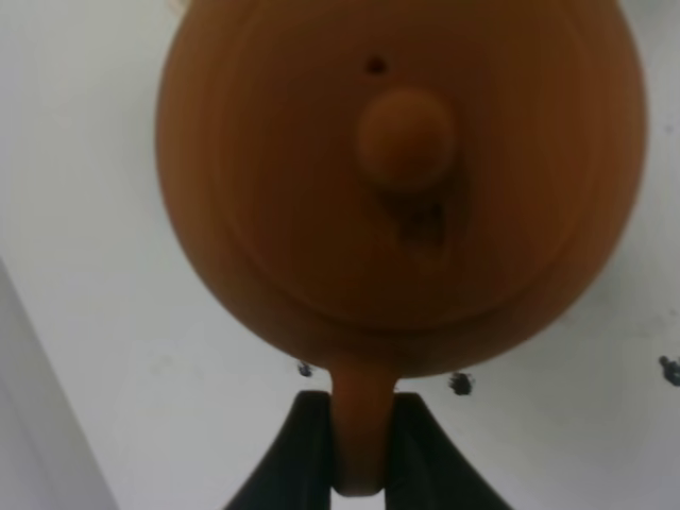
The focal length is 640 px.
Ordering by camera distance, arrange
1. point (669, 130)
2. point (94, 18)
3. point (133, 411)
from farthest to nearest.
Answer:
point (133, 411) > point (94, 18) > point (669, 130)

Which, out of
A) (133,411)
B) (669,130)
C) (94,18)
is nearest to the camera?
(669,130)

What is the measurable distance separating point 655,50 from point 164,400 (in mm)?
305

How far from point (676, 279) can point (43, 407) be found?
40.8 cm

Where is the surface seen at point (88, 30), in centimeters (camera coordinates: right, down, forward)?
(-11.2, -9.9, 29.2)

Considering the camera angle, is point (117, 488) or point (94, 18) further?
point (117, 488)

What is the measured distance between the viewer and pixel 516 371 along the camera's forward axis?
0.221 metres

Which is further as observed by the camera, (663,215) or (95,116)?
(95,116)

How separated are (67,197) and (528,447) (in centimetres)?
26.5

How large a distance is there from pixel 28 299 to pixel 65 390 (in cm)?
6.8

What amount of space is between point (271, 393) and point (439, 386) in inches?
3.78

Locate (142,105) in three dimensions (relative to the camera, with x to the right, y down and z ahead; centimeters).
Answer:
(-8.7, -6.4, 28.8)

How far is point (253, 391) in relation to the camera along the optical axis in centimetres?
31.6

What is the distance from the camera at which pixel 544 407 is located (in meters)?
0.219

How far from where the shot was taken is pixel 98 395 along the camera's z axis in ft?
1.377

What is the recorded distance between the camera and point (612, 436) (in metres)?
0.204

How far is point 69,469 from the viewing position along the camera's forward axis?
0.451 meters

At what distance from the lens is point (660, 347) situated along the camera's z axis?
0.186m

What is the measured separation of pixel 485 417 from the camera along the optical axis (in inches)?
9.29

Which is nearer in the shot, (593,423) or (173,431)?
(593,423)

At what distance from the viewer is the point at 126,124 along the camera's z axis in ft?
0.981

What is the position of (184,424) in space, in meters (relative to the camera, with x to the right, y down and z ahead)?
(-0.087, 0.097, 0.365)

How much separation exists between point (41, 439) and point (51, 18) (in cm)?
28.1
